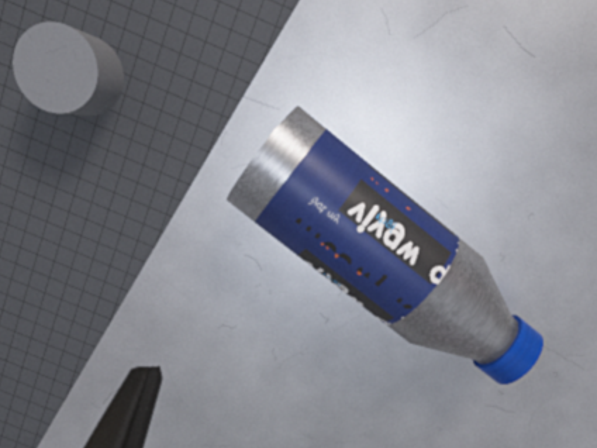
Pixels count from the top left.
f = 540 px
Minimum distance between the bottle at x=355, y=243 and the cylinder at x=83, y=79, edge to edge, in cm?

7.1

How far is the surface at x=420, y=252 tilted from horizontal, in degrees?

26

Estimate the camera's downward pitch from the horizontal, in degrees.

80

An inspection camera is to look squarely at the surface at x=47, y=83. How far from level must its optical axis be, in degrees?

90

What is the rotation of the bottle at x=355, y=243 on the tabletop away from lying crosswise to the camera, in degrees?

38

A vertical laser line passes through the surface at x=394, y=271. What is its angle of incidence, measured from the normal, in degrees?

2

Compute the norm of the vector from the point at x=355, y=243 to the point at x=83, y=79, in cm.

13.2

